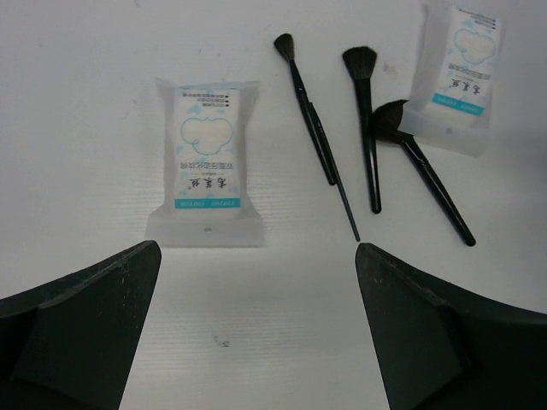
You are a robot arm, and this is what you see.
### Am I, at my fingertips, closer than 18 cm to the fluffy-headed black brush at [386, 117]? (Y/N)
N.

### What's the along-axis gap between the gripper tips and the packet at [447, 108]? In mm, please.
231 mm forward.

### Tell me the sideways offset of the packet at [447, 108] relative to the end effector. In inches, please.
Approximately 7.7 in to the right.

